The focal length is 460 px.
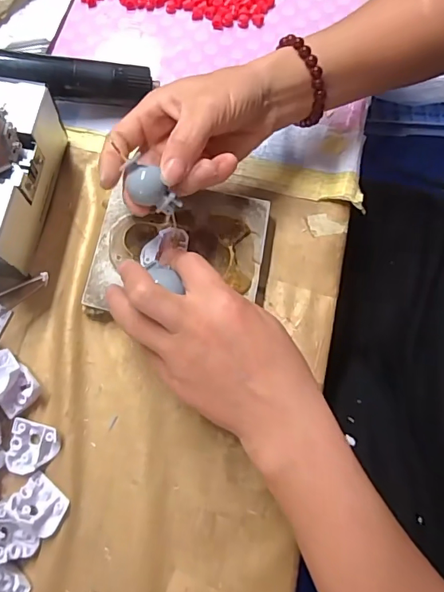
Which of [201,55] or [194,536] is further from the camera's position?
[201,55]

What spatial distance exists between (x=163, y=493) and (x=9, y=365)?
0.427 feet

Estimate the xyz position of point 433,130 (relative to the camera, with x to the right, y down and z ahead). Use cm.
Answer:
(36.9, -31.1, 87.0)

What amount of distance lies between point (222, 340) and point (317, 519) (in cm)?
9.4

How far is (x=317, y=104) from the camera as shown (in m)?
0.31

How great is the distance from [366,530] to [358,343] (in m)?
0.19

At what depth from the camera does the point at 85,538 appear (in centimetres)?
31.0

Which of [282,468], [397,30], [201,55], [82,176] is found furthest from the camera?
[201,55]

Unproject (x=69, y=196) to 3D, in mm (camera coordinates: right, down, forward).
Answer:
(-125, -83, 346)

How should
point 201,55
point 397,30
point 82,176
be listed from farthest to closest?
point 201,55, point 82,176, point 397,30

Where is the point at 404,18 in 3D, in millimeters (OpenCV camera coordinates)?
(117, -186, 300)

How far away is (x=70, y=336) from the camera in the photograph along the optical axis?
328mm

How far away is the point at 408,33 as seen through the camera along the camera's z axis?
30.1cm

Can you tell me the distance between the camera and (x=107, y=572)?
311 mm

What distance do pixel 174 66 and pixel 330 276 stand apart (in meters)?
0.22

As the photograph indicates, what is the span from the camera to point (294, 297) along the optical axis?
0.35 metres

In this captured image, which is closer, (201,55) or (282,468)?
(282,468)

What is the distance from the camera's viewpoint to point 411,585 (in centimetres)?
26.5

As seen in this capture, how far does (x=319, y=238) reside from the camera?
14.34 inches

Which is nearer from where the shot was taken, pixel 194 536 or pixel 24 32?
pixel 194 536

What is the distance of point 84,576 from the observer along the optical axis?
309mm

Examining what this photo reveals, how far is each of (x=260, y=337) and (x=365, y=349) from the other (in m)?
0.19

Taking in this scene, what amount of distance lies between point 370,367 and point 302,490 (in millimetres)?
186
